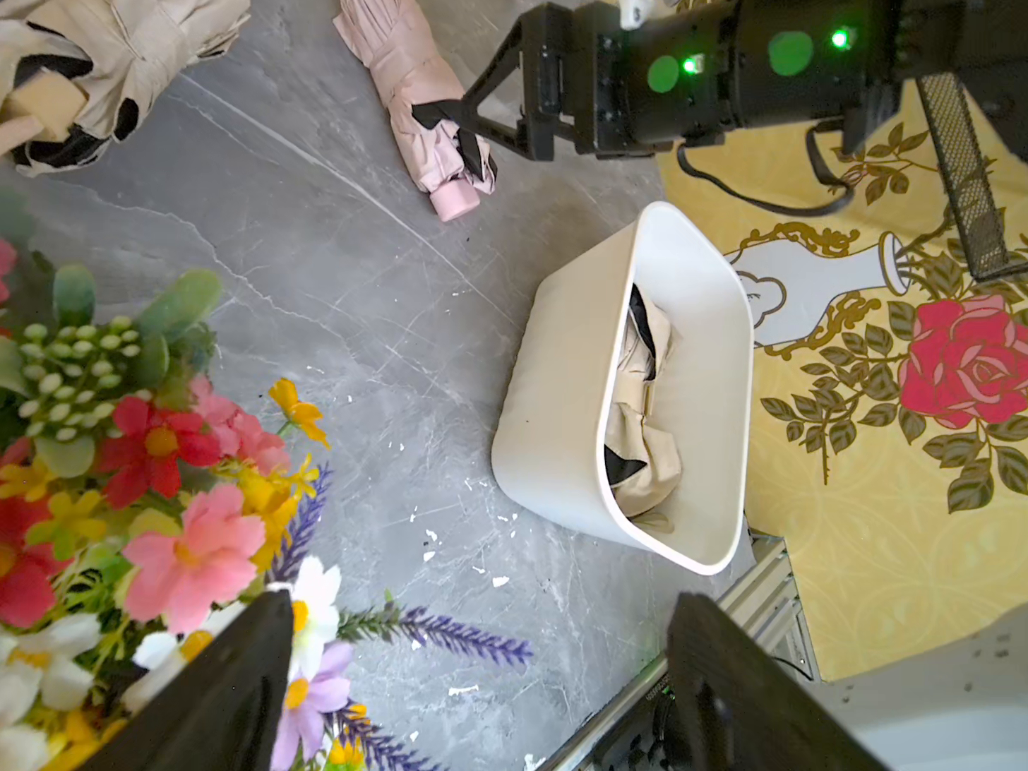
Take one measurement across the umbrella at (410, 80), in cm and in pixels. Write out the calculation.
True size: about 6.0 cm
Edge pixels: (379, 96), (447, 62)
Size in pixels = sqrt((447 - 379)^2 + (96 - 62)^2) = 76 px
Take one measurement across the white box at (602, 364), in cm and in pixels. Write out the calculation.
True size: about 19.2 cm
Edge pixels: (523, 340), (749, 408)
Size in pixels = sqrt((749 - 523)^2 + (408 - 340)^2) = 236 px
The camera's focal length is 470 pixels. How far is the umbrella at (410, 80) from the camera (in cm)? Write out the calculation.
Depth = focal length * true size / size in pixels = 470 * 6.0 / 76 = 37.1 cm
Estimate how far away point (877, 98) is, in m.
0.194
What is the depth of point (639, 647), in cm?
46.4
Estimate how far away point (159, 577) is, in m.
0.115
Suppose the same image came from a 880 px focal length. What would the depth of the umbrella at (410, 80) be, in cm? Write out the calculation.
Depth = focal length * true size / size in pixels = 880 * 6.0 / 76 = 69.5 cm
